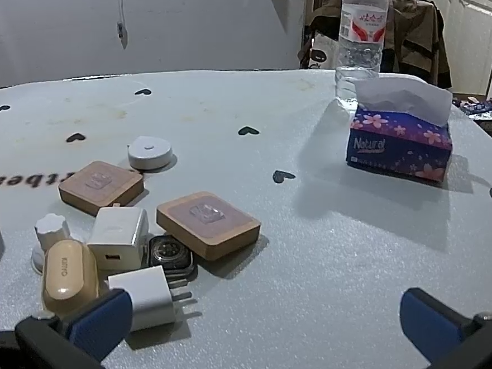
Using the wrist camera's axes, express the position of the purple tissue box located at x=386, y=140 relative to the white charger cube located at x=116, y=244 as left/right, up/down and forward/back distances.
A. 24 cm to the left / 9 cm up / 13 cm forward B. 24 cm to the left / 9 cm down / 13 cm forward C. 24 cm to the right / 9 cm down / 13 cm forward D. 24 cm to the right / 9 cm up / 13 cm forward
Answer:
D.
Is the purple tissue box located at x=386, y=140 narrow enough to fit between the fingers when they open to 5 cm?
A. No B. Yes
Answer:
A.
